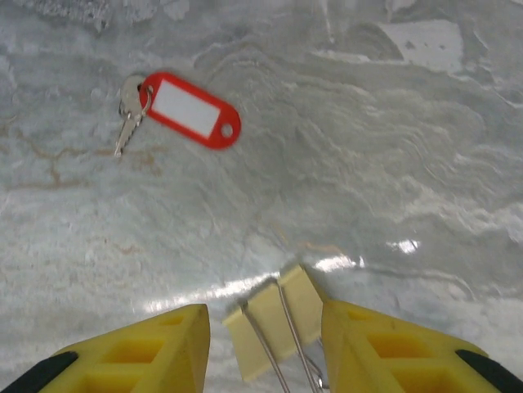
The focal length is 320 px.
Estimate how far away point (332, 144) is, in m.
0.144
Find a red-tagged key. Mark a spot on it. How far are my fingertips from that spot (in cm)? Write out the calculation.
Where the fingertips would meet: at (266, 317), depth ≈ 9.3 cm
Red-tagged key: at (182, 106), depth ≈ 14.6 cm
Forward = object depth − fingertip depth = 14.6 − 9.3 = 5.3 cm
Right of the fingertips ≈ -3.8 cm
Down from the fingertips ≈ -7.7 cm
Total distance = √(forward² + right² + down²) = √(5.3² + (-3.8)² + (-7.7)²) = 10.1 cm
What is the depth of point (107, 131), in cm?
15.4
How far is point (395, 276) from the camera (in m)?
0.153
